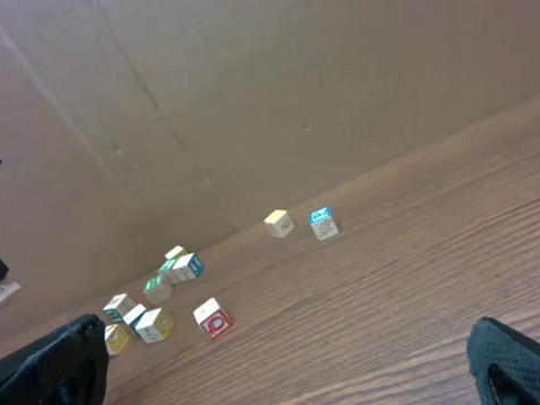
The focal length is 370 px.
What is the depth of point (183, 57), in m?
0.545
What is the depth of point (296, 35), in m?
0.538
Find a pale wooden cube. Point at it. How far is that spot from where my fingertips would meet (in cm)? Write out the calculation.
Where the fingertips would meet: at (295, 334), depth ≈ 9.5 cm
Pale wooden cube: at (155, 324), depth ≈ 46.8 cm
Ahead = object depth - fingertip depth = 46.8 - 9.5 = 37.3 cm
Right of the fingertips ≈ -18.0 cm
Down from the fingertips ≈ 12.4 cm
Straight-line distance = sqrt(ahead^2 + right^2 + down^2) = sqrt(37.3^2 + (-18.0)^2 + 12.4^2) = 43.2 cm
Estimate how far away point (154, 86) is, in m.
0.559
